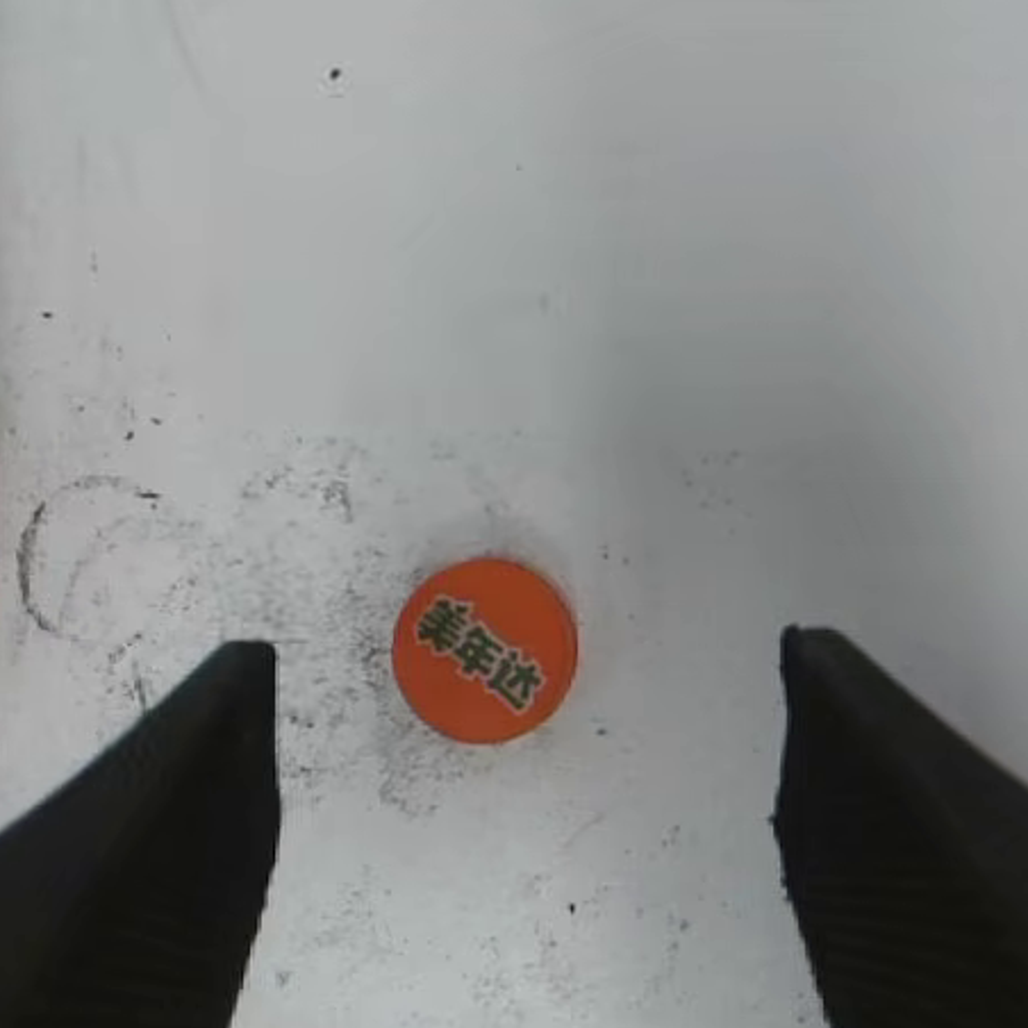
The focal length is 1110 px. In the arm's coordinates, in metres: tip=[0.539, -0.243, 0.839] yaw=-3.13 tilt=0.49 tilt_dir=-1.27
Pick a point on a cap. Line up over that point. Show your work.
Cap: at (485, 649)
Where the gripper would land: (575, 668)
Offset right in the picture ~ -0.014 m
Offset up in the picture ~ 0.003 m
Picture right, in the arm's axes = (cos(yaw), sin(yaw)) = (cos(-3.13), sin(-3.13)) = (-1.000, -0.012)
Picture up, in the arm's axes = (-sin(yaw), cos(yaw)) = (0.012, -1.000)
Move = offset right * picture right + offset up * picture up = -0.014 * (-1.000, -0.012) + 0.003 * (0.012, -1.000) = (0.014, -0.003) m
New position = tip + move = (0.539, -0.243) + (0.014, -0.003) = (0.553, -0.246) m
Distance to move = sqrt(0.014**2 + (-0.003)**2) = 0.014 m
Lined up before the move (within 0.02 m)? 0.014 < 0.02, so yes
